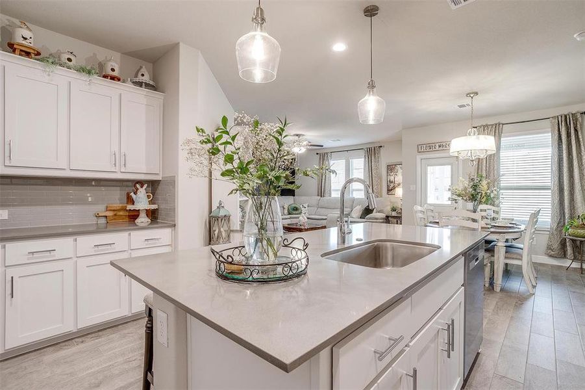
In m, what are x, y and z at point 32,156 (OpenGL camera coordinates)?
(-2.17, 0.32, -2.37)

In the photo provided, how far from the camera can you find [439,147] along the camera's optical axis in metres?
6.20

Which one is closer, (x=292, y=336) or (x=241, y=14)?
(x=292, y=336)

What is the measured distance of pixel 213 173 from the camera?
10.3 ft

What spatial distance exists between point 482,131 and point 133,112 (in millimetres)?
6065

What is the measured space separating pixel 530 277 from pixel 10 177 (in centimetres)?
568

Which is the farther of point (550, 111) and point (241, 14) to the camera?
point (550, 111)

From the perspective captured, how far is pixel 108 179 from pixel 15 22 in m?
1.51

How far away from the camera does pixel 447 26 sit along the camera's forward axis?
2.58m

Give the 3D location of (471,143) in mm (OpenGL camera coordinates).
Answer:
(2389, 688, -3797)

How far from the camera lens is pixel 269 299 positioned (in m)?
0.87

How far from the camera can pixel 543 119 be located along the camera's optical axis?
5051mm

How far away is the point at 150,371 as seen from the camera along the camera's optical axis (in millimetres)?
1366

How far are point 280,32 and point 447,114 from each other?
4.08 metres

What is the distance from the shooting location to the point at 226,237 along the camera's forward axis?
10.3 ft

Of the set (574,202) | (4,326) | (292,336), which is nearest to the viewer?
(292,336)

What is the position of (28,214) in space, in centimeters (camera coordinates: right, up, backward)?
(-242, -18, -261)

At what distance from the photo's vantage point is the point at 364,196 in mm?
8242

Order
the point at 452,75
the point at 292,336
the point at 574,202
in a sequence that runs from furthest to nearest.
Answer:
the point at 574,202 > the point at 452,75 > the point at 292,336

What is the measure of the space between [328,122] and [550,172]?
4076 millimetres

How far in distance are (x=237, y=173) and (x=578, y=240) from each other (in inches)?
223

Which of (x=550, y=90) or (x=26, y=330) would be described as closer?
(x=26, y=330)

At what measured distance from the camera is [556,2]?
2256 millimetres
